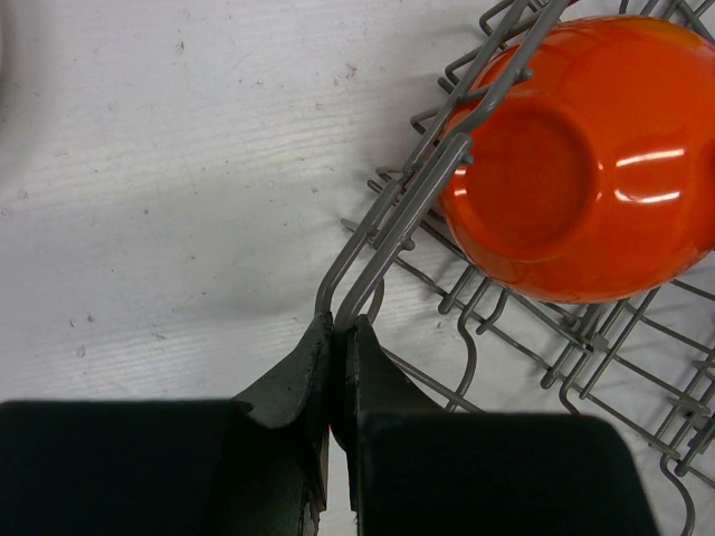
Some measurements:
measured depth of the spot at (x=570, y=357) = 26 cm
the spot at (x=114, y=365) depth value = 20 cm
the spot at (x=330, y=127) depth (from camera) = 20 cm
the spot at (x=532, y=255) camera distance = 15 cm
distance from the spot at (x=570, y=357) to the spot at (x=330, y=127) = 19 cm
